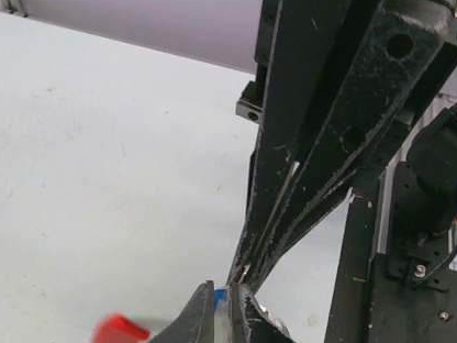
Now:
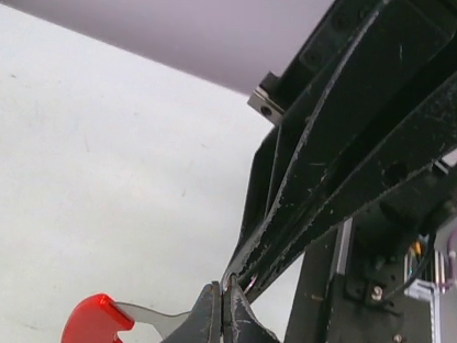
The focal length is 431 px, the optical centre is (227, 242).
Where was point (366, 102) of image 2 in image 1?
moved
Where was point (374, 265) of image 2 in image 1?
[415, 242]
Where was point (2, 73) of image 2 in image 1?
[39, 88]
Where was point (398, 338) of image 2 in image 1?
[444, 315]
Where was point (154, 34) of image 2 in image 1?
[178, 29]
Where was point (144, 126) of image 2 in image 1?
[176, 124]
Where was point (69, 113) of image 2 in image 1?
[104, 120]
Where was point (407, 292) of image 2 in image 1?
[452, 268]
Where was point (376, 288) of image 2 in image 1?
[418, 266]
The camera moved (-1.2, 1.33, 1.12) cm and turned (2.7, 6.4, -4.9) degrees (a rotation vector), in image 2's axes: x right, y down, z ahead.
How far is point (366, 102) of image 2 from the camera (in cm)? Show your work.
Match in image 1: it moved, so can't triangulate
Depth by eye ≈ 14.0 cm
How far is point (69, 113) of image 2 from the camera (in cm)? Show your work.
Match in image 1: (104, 120)
Lens distortion: small
Without the rotation = (104, 120) rotated by (-2.7, -6.4, 4.9) degrees = (63, 125)
Shift in y = 125 - 113 = 12 px
Pixels from centre = 125 - 242 = -117 px
Depth = (focal length × move down - pixels from centre × move ahead) / shift = (431 × 1.33 - (-117) × 1.12) / 12 = (573.23 - (-131.04)) / 12 = 704.27 / 12 = 58.7 cm
